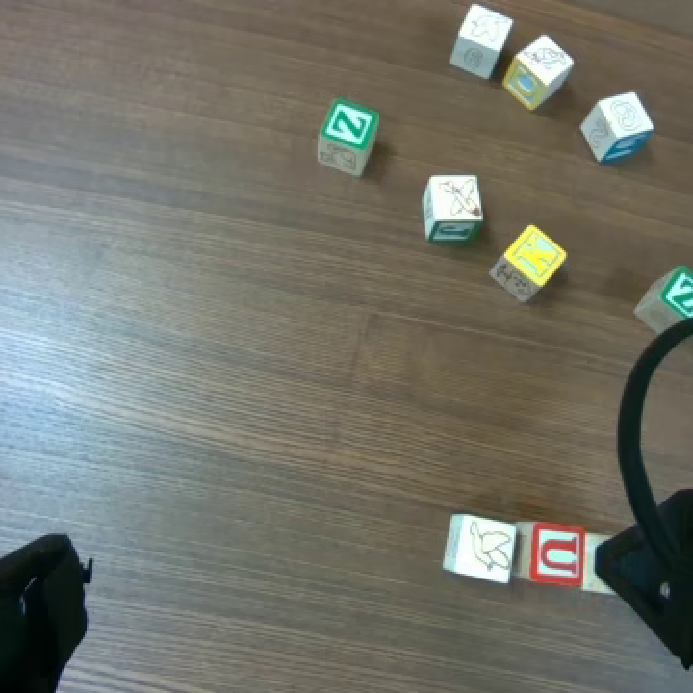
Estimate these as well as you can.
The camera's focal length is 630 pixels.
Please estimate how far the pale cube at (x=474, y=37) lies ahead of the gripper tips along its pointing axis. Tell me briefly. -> 394 mm.
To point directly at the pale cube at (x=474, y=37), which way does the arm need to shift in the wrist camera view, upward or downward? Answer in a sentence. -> It has to go up to point at the pale cube at (x=474, y=37).
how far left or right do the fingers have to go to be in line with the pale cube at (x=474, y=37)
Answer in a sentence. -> My estimate is 58 mm right.
